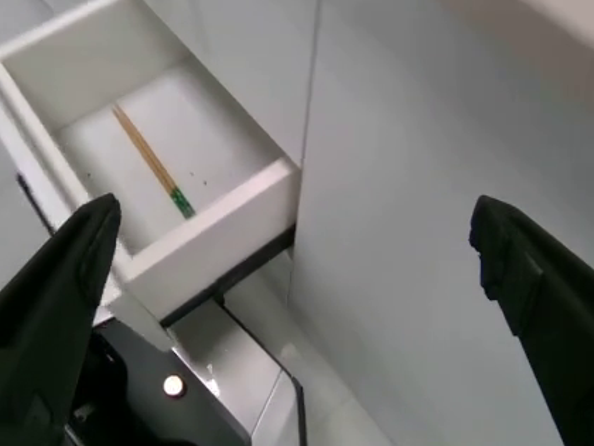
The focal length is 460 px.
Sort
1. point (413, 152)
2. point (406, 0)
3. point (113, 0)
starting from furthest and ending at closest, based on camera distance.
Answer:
1. point (113, 0)
2. point (413, 152)
3. point (406, 0)

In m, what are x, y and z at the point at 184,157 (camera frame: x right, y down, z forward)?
(-0.146, -0.082, 0.581)

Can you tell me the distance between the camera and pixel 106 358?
0.640 meters

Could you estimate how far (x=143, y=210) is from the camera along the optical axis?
0.560 meters

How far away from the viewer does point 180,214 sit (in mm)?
553

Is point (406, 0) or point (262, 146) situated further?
point (262, 146)

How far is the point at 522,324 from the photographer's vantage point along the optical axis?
10.3 centimetres

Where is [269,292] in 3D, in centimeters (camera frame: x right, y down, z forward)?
(-5.6, 13.1, 85.9)

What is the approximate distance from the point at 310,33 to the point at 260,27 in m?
0.057

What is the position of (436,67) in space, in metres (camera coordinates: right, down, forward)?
(0.055, -0.063, 0.190)

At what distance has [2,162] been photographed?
3.354 ft

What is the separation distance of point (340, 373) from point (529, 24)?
2.195 feet

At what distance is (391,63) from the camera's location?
0.693 ft

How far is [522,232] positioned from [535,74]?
75 mm

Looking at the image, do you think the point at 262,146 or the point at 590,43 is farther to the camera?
the point at 262,146

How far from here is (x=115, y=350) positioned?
635 mm

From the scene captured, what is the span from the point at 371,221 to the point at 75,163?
1.458 feet

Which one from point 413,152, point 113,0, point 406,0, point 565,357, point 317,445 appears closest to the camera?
point 565,357

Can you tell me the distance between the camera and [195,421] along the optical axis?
59.7 centimetres

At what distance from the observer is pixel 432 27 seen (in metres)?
0.179

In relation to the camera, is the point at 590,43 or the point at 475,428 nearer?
the point at 590,43

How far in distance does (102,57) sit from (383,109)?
0.460m

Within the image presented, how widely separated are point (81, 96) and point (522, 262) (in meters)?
0.614
